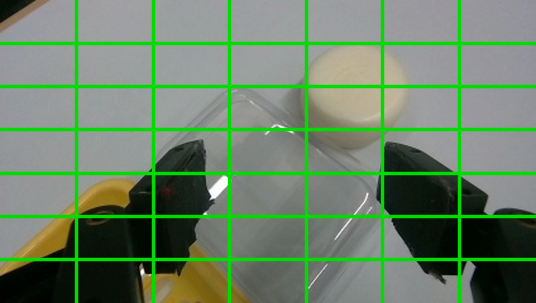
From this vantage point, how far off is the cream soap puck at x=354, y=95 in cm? 16.4
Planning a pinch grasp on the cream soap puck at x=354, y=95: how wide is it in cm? 6.2
